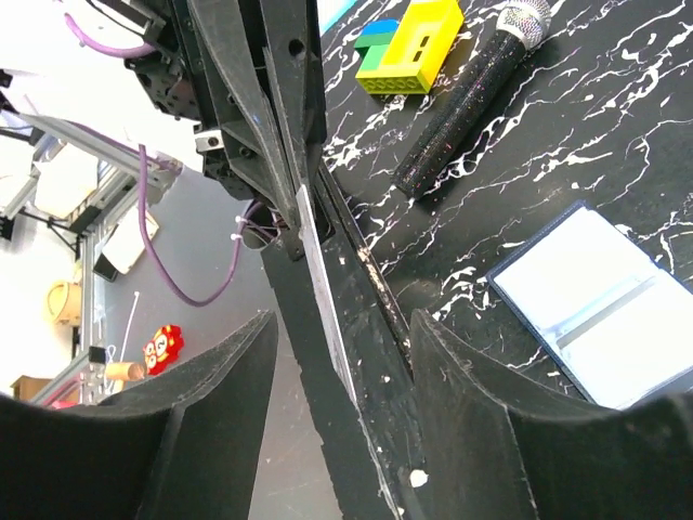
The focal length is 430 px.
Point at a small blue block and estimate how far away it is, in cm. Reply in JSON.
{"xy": [383, 26], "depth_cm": 54.0}
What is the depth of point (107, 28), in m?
0.321
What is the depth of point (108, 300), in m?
0.793
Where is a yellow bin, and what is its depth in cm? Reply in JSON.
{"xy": [63, 298], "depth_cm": 230.8}
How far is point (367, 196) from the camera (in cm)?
50.4
